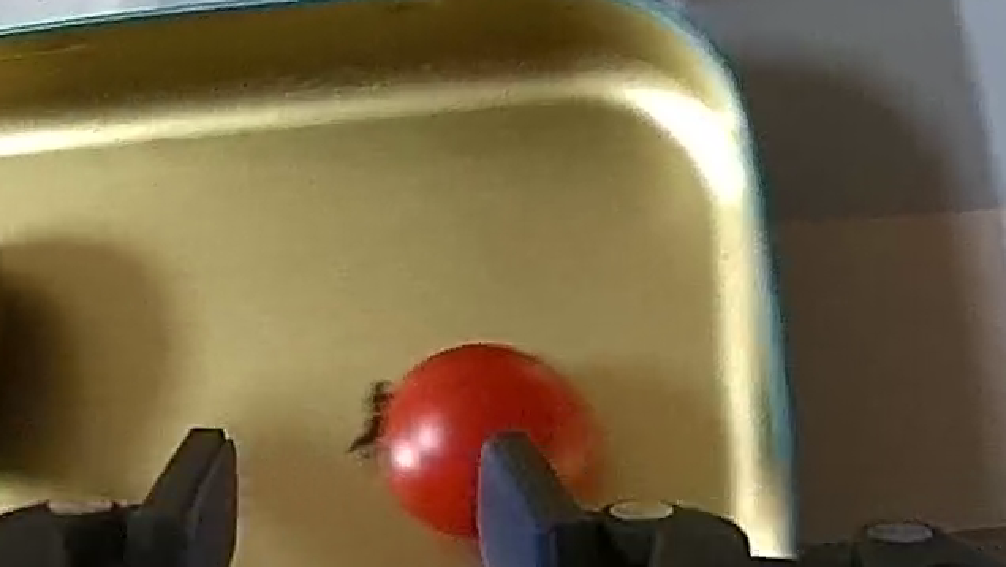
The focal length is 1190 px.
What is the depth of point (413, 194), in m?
0.248
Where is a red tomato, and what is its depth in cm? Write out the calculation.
Pixel: (456, 399)
Opposite edges: (384, 470), (581, 398)
Span in the image = sqrt((581 - 384)^2 + (470 - 398)^2) = 210 px
Real span: about 3.6 cm
Distance from the camera = focal length * real span / span in the image = 1190 * 3.6 / 210 = 20.4 cm
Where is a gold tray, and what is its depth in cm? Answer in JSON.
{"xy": [245, 213], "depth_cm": 25.6}
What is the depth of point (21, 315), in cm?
25.8
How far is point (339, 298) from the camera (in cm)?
24.1
